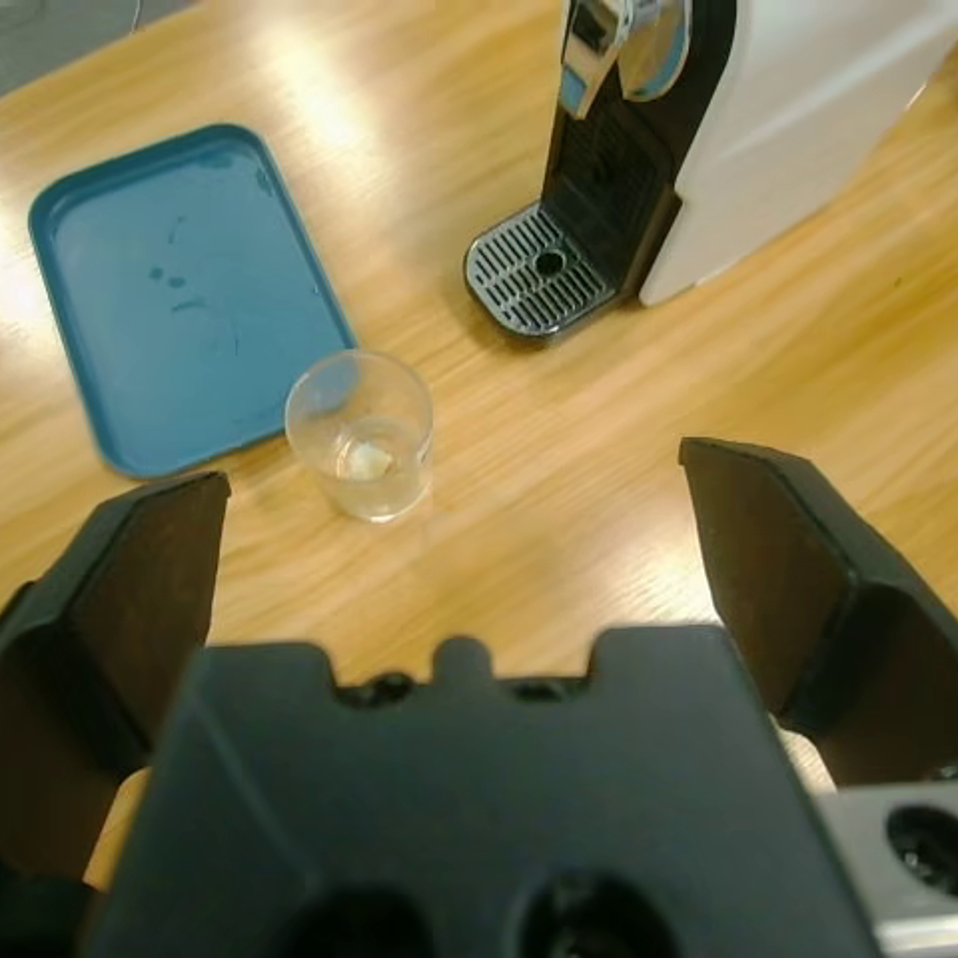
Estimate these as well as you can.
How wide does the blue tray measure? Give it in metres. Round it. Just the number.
0.17
